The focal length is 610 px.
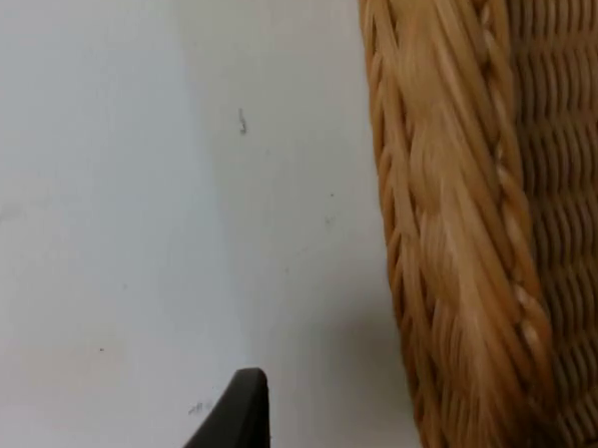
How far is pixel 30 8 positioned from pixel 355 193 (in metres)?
0.10

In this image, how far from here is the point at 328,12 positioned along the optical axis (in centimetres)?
17.6

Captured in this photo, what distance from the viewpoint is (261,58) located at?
168 millimetres

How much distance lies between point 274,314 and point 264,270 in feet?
0.04

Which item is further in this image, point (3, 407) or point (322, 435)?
point (322, 435)

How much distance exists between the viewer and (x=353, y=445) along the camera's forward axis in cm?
18.3

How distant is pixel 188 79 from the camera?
0.16m

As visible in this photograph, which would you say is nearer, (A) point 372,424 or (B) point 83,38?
(B) point 83,38

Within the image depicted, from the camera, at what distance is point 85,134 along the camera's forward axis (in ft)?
0.48

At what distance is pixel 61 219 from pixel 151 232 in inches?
0.83

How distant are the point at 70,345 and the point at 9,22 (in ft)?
0.24

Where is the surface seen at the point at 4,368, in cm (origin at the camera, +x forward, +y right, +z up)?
(13.9, -6.6, -3.3)

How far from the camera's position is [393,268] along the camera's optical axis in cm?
17.4

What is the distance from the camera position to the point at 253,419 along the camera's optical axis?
9.4 centimetres

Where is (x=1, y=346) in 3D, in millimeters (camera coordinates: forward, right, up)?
(139, -67, -28)

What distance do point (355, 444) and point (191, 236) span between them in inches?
3.19

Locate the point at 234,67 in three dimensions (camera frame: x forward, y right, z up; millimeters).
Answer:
(164, -17, 41)

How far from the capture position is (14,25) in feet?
0.46

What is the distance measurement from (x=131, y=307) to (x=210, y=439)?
0.07 m

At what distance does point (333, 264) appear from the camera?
0.587 ft
